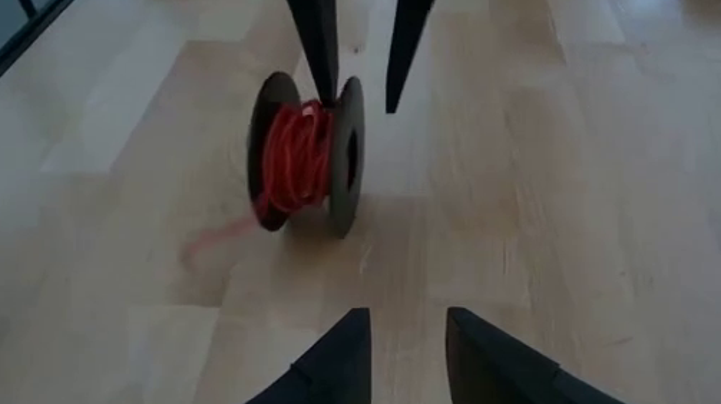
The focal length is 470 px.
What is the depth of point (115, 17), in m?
0.353
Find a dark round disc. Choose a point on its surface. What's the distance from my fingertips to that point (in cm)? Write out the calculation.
Where the fingertips would meet: pixel (410, 326), depth ≈ 10.9 cm
Dark round disc: pixel (349, 138), depth ≈ 19.9 cm
Forward = object depth − fingertip depth = 19.9 − 10.9 = 9.0 cm
Right of the fingertips ≈ -1.7 cm
Down from the fingertips ≈ -6.5 cm
Distance = √(forward² + right² + down²) = √(9.0² + (-1.7)² + (-6.5)²) = 11.2 cm
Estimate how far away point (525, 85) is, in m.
0.281
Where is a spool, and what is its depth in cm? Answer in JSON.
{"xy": [278, 93], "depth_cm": 19.2}
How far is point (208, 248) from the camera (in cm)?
21.7
